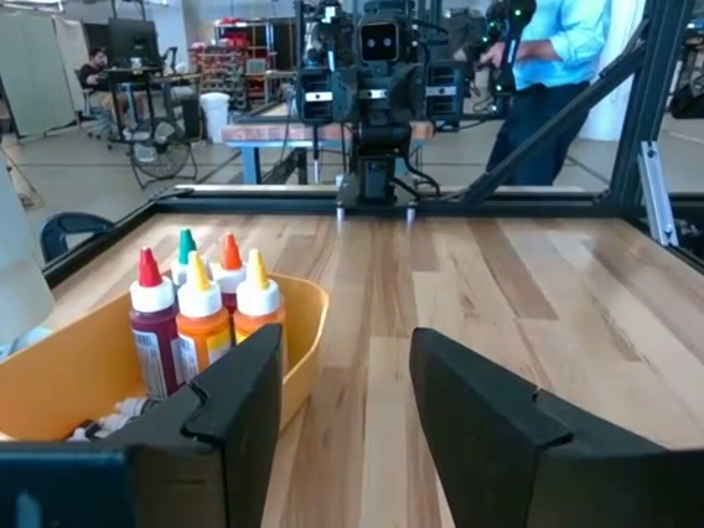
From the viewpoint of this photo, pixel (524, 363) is 381mm away.
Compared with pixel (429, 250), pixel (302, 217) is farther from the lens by 123mm.
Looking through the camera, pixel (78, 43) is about 3411mm away.
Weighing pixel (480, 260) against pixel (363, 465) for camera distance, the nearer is pixel (363, 465).
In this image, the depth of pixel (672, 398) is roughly 344mm.
